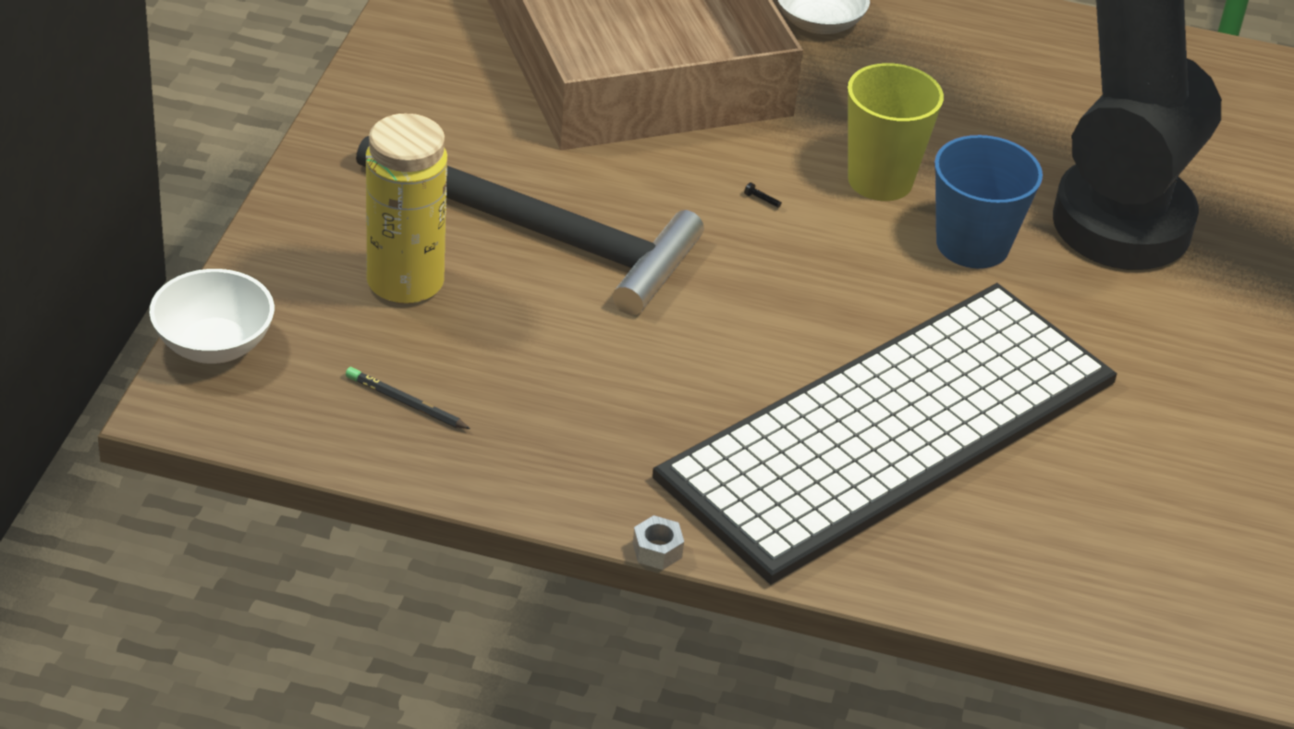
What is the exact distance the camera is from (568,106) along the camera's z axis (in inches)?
82.02

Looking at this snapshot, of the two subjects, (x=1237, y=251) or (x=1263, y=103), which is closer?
(x=1237, y=251)

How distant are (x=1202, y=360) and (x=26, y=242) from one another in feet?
3.80

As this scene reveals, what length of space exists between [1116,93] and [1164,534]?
0.37 metres

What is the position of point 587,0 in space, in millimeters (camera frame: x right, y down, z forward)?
(-54, -328, 2271)

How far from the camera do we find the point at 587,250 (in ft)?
6.58

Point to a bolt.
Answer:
(761, 194)

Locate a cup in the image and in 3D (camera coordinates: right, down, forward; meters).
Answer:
(982, 198), at (0.275, -0.136, 2.065)

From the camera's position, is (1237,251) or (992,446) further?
(1237,251)

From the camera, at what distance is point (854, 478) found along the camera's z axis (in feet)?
5.99

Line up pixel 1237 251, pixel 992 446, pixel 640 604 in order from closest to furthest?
pixel 992 446, pixel 1237 251, pixel 640 604

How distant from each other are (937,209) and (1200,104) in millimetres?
223

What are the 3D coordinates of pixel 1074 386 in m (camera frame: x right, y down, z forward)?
(0.326, 0.017, 1.921)

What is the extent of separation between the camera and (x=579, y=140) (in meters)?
2.11

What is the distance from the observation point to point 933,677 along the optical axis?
2.53 meters

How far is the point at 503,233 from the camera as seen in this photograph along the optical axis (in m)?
2.03

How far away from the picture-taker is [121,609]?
2521 millimetres

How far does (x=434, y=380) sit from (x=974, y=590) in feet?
1.42

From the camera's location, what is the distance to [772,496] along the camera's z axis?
1.81 metres
